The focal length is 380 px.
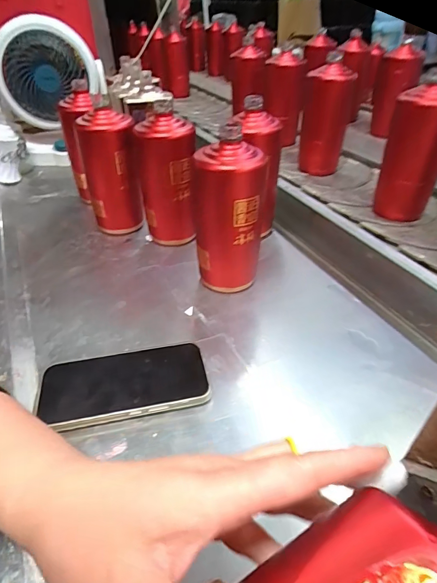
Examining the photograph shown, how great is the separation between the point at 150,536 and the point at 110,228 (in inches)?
21.04

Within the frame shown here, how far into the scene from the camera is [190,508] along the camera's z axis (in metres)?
0.148

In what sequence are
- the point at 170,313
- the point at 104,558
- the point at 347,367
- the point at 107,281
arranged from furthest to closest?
the point at 107,281 → the point at 170,313 → the point at 347,367 → the point at 104,558

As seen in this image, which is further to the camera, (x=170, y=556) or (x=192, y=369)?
(x=192, y=369)

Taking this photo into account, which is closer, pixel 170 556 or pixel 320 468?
pixel 170 556

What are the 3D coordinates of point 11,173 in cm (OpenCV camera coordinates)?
(-40.5, -23.0, 73.7)

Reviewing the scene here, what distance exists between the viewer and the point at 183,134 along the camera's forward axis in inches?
19.68

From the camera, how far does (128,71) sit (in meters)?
0.837

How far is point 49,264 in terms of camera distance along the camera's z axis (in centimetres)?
54.1

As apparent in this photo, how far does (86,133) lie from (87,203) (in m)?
0.199

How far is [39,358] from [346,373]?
322 millimetres

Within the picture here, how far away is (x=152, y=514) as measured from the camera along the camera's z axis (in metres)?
0.146

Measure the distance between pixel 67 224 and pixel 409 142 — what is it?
1.783 ft

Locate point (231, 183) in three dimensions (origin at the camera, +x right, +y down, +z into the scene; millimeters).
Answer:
(14, -114, 398)

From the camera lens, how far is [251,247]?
45.5 centimetres

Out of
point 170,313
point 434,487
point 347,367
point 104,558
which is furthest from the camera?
point 170,313

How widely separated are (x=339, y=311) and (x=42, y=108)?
76.0 cm

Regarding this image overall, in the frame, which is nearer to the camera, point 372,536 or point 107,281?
point 372,536

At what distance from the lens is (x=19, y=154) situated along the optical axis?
785 mm

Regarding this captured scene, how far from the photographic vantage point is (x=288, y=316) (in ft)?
1.498

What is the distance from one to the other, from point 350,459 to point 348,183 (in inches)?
24.15

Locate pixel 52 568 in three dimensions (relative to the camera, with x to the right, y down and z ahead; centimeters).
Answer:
(-6.3, 10.5, 14.3)

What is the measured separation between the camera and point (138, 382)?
35.9 centimetres
